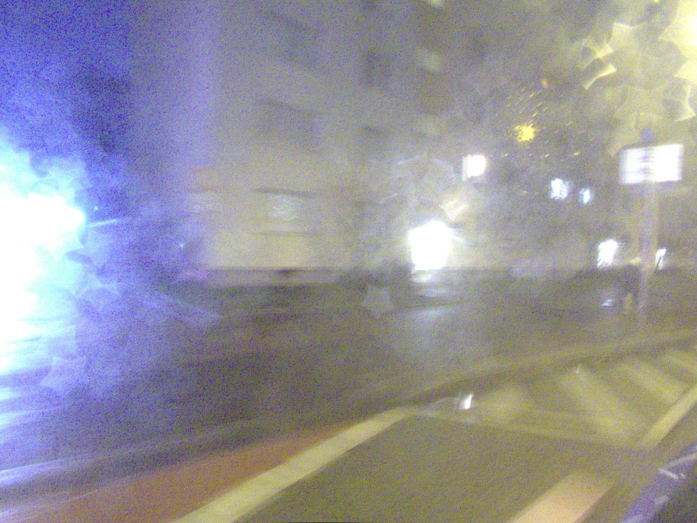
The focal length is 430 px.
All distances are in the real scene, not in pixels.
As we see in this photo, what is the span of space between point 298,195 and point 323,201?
958 millimetres

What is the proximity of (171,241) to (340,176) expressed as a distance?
6664 millimetres

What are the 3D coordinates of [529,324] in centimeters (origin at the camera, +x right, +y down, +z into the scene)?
(384, 128, 942)

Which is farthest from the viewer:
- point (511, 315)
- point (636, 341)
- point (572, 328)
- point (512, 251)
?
point (512, 251)

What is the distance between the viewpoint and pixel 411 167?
18036 millimetres

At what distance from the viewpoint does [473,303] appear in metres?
12.9

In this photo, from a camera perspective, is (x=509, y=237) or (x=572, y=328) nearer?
(x=572, y=328)

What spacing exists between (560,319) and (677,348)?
7.76ft

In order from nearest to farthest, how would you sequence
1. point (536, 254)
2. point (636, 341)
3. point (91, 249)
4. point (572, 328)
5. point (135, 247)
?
point (636, 341) < point (572, 328) < point (135, 247) < point (91, 249) < point (536, 254)

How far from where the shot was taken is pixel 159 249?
17.2m

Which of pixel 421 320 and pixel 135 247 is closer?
pixel 421 320

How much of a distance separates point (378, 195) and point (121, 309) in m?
10.6

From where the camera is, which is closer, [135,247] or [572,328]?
[572,328]

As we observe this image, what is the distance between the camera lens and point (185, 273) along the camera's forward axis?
1384 cm

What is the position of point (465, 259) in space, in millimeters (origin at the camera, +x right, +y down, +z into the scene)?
(5413, -109, 20512)

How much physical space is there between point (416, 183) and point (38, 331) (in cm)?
1469

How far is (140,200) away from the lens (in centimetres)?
1987

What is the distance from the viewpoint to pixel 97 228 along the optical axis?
17698mm

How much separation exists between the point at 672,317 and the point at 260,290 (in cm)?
1071

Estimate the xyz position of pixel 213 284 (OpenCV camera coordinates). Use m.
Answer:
(-4.12, 0.68, 12.97)

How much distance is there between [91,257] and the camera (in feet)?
61.5

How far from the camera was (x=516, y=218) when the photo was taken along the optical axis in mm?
23215

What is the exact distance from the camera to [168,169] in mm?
16424
